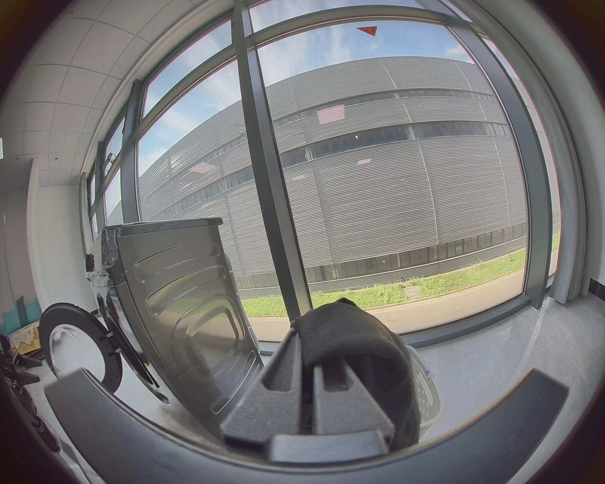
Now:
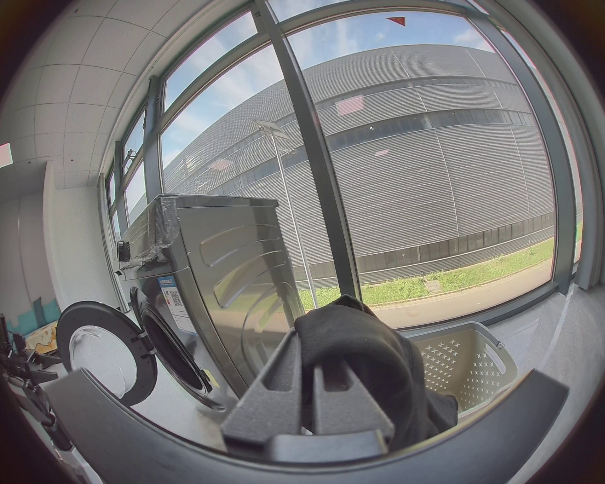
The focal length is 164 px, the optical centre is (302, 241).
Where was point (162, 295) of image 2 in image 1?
[112, 302]
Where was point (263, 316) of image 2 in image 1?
[197, 322]
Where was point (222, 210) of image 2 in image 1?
[158, 233]
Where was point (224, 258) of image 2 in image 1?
[157, 275]
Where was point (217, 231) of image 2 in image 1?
[152, 252]
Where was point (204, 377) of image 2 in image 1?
[149, 373]
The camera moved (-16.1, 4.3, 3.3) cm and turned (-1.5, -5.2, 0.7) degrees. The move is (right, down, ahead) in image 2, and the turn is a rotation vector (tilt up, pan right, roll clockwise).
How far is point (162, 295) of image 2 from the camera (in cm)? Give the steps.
Same point in image 1: (112, 302)
Lens distortion: too large to triangulate
Depth by eye ≈ 23.6 cm
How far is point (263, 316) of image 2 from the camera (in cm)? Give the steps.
Same point in image 1: (197, 322)
Lens distortion: too large to triangulate
Depth by eye ≈ 37.7 cm
